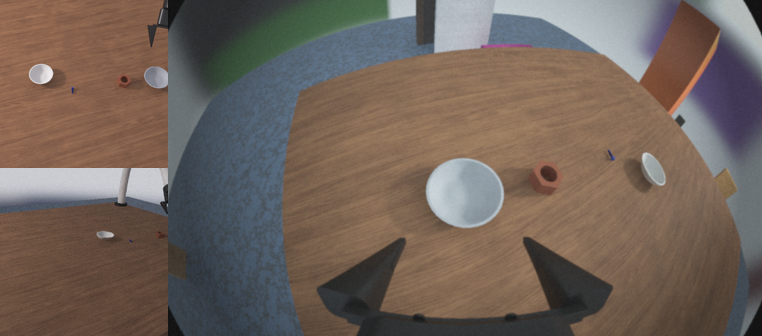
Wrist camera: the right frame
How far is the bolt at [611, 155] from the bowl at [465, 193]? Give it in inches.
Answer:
I'd say 10.9 inches.
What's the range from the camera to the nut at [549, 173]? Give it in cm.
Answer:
Looks like 25.9 centimeters.
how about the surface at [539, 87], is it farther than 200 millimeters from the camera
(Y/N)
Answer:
Y
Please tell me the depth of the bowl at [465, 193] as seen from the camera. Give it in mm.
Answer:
It's about 236 millimeters away.
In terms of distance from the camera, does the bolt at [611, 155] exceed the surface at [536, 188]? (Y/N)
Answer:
Y
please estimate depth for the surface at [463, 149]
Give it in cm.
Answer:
27.7 centimeters, roughly.
